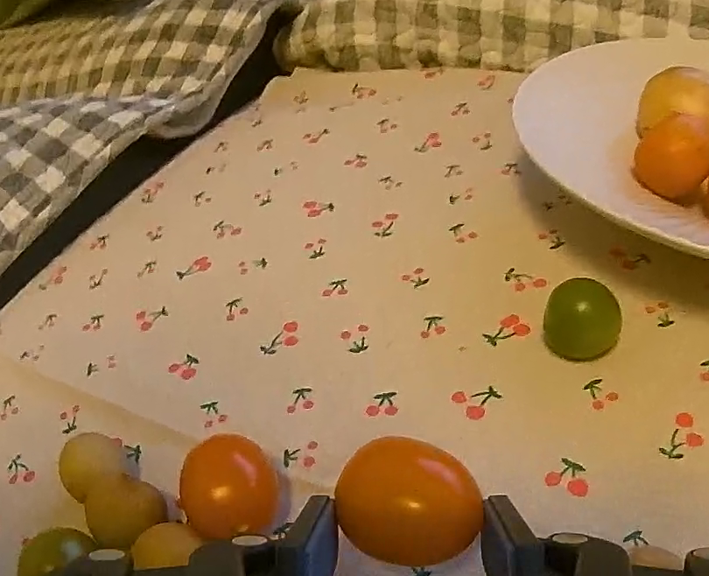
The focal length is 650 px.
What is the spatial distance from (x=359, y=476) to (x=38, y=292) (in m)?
0.253

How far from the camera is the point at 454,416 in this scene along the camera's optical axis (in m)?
0.213

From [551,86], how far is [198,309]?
0.656 ft

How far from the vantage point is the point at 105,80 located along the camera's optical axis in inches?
18.11

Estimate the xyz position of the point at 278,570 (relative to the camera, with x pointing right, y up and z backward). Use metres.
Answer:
(-0.013, -0.045, -0.098)

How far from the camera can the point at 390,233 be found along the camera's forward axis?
0.979 ft

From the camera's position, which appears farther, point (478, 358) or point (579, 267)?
point (579, 267)

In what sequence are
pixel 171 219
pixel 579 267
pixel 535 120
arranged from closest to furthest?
pixel 579 267
pixel 535 120
pixel 171 219

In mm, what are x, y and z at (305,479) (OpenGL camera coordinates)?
(-16, -61, -204)

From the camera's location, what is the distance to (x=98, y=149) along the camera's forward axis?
0.355 m

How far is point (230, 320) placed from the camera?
273 millimetres

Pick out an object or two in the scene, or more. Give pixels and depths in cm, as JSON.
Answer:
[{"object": "green fruit", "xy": [582, 319], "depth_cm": 21.1}, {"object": "white plate", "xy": [589, 153], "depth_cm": 27.9}]

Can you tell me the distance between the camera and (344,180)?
1.128 feet

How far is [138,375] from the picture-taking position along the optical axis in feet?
0.842

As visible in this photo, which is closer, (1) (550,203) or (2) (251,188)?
(1) (550,203)

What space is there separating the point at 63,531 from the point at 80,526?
2.6cm

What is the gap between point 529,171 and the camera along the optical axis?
0.318 metres

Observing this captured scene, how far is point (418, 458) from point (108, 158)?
286 mm
